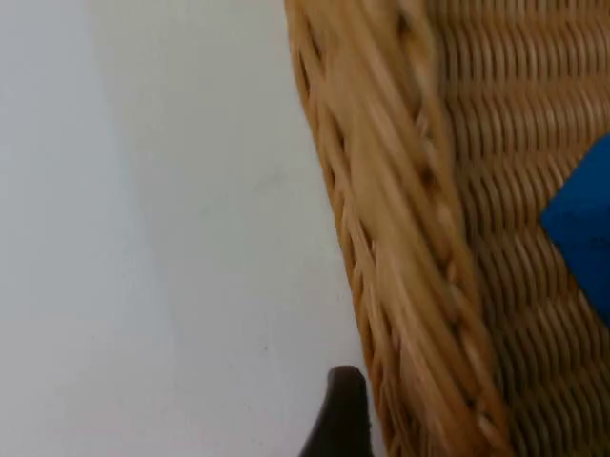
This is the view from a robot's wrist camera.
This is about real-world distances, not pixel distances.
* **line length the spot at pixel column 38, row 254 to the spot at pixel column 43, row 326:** 1.7 cm
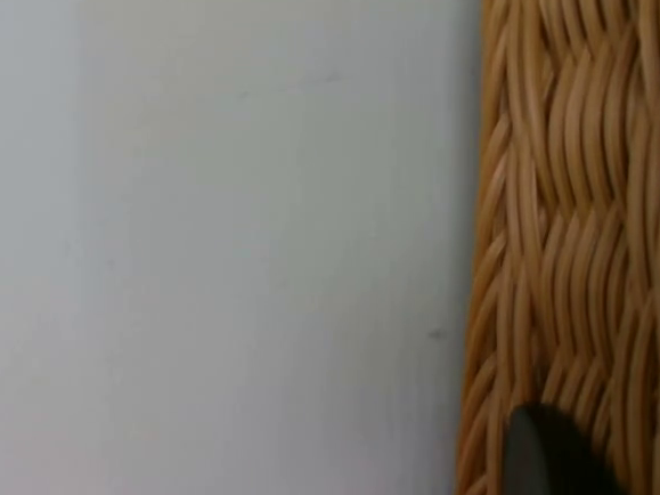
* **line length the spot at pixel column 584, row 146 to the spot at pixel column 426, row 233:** 5.9 cm
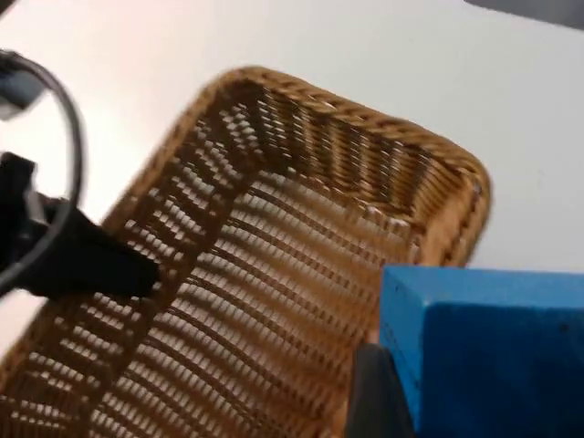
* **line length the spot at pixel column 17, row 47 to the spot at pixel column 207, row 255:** 40.1 cm
